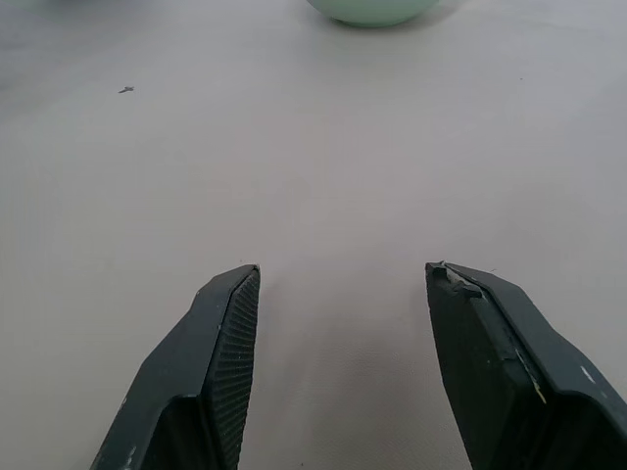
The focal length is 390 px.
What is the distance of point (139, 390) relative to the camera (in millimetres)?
59

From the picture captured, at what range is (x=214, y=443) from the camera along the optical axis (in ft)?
0.204

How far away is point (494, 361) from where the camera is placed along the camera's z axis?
0.064 m

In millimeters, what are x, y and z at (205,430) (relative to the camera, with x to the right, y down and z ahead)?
(-16, 31, 60)

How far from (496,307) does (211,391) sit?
52 millimetres

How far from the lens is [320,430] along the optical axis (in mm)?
94

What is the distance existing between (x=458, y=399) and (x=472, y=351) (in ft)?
0.041

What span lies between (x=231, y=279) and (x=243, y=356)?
0.65 inches

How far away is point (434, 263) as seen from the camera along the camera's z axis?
0.100m

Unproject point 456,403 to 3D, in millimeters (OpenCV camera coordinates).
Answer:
(30, 34, 78)

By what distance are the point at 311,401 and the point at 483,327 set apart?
2.02 inches

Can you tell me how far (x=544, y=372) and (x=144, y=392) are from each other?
6.1 cm

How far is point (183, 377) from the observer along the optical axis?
6.0 cm

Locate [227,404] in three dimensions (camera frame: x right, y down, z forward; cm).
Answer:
(-1.4, 3.0, 6.7)

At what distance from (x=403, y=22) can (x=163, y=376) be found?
285 mm

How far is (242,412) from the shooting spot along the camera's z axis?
2.99 inches

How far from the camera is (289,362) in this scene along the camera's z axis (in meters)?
0.107

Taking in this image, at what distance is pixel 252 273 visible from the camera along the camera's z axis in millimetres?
95
